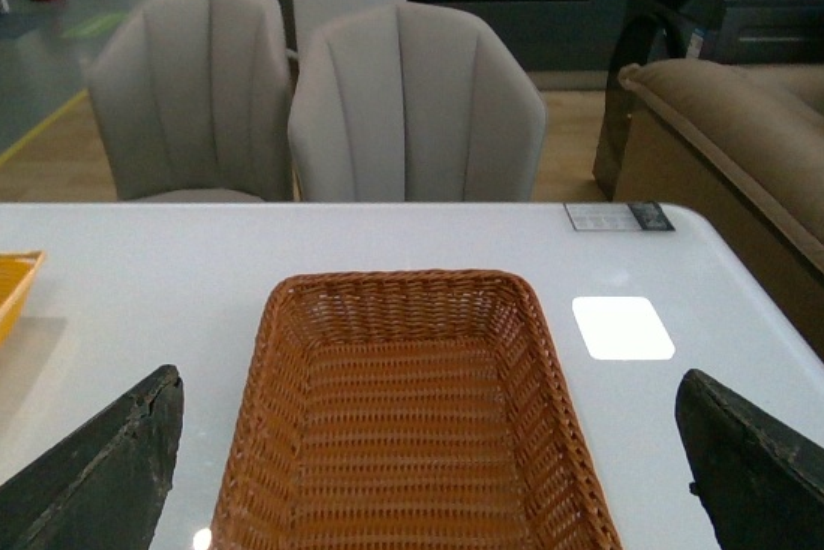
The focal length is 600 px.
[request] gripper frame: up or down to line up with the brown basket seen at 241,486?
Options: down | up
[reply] down
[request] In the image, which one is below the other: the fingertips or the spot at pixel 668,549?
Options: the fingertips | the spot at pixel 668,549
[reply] the spot at pixel 668,549
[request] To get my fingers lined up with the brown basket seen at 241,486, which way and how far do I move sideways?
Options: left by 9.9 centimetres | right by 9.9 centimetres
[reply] left by 9.9 centimetres
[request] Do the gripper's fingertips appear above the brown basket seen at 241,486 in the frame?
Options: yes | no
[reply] yes
